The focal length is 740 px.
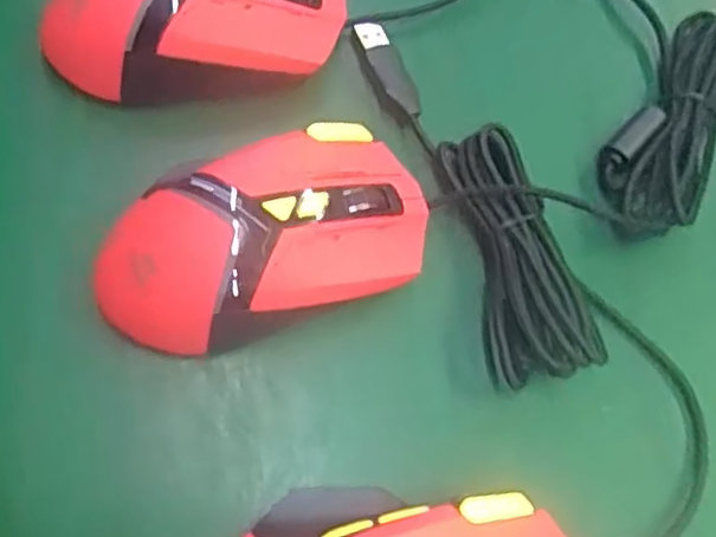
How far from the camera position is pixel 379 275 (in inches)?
10.68

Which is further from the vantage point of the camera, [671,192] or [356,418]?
[671,192]

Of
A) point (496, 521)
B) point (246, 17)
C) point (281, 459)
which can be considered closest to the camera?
point (496, 521)

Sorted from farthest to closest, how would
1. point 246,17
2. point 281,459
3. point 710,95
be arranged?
point 710,95 > point 246,17 > point 281,459

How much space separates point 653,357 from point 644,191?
6.5 centimetres

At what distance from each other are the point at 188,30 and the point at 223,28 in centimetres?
1.4

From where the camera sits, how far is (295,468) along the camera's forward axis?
0.860 feet

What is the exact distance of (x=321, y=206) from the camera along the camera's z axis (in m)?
0.259

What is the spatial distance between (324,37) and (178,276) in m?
0.120

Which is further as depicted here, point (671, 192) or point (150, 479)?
point (671, 192)

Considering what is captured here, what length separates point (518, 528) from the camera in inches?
9.46

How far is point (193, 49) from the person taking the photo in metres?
0.284

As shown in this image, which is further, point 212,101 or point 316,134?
point 212,101

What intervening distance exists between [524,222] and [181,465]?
0.154 meters

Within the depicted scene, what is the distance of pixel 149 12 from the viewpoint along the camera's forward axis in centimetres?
27.7

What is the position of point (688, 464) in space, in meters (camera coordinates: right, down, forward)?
(0.112, 0.069, 0.285)

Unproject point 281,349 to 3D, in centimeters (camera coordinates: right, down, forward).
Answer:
(-2.9, 3.0, 27.5)

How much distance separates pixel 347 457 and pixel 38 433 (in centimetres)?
11.4

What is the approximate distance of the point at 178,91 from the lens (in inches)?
11.82

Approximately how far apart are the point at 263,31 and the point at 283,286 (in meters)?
0.108

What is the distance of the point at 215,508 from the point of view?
9.96 inches

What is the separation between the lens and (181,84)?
297 millimetres

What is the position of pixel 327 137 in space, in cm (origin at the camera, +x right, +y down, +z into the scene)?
(-1.3, -4.7, 27.7)
